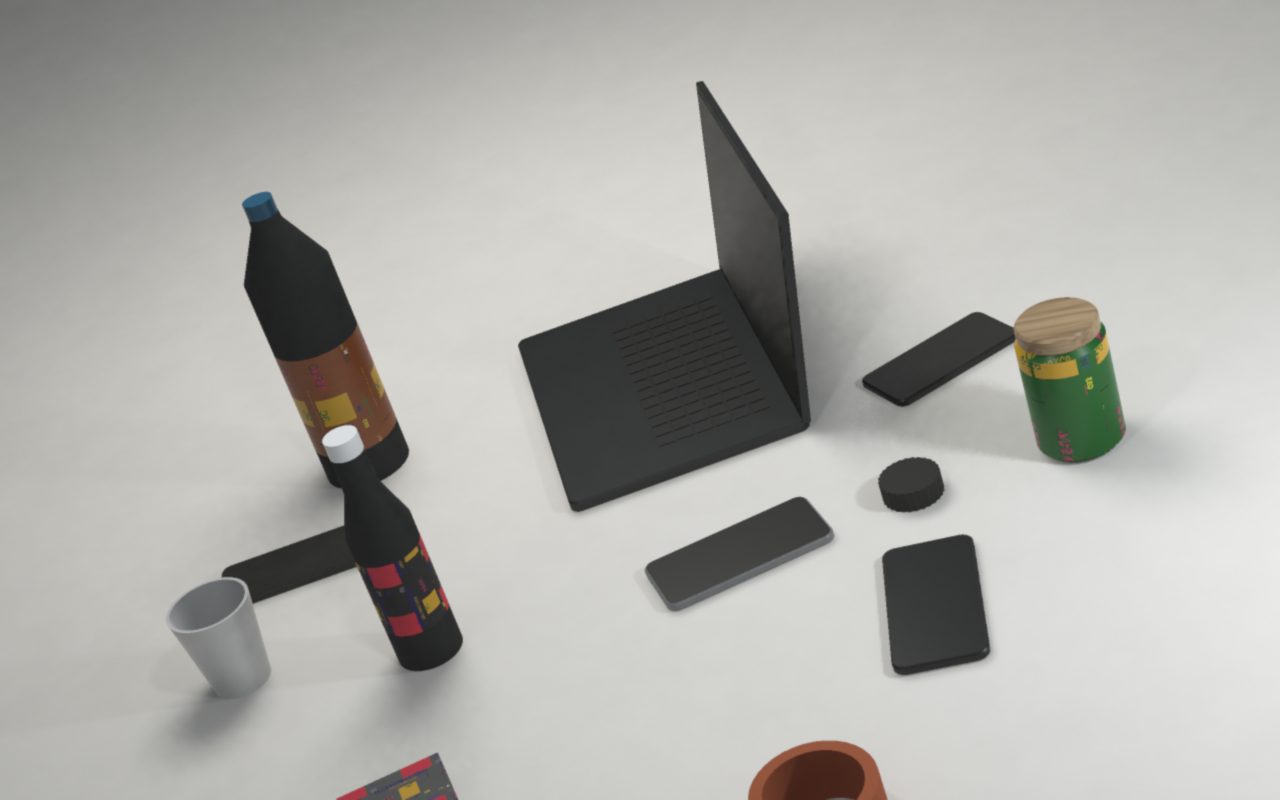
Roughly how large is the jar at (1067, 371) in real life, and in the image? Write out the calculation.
Actual size: about 14.1 cm
Edge pixels: (1050, 299), (1088, 459)
Size in pixels = sqrt((1088 - 1050)^2 + (459 - 299)^2) = 164 px
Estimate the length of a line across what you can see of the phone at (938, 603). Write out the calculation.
Actual size: about 7.7 cm
Edge pixels: (887, 611), (982, 597)
Size in pixels = sqrt((982 - 887)^2 + (611 - 597)^2) = 96 px
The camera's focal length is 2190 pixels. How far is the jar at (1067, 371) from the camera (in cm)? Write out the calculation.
Depth = focal length * actual size / size in pixels = 2190 * 14.1 / 164 = 188.3 cm
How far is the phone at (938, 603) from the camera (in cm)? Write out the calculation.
Depth = focal length * actual size / size in pixels = 2190 * 7.7 / 96 = 175.7 cm
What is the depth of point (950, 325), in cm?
211.9
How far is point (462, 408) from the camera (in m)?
2.274
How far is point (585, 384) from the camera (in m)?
2.218
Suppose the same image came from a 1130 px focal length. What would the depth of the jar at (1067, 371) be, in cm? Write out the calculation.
Depth = focal length * actual size / size in pixels = 1130 * 14.1 / 164 = 97.2 cm
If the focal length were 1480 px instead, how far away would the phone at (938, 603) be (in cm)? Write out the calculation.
Depth = focal length * actual size / size in pixels = 1480 * 7.7 / 96 = 118.7 cm
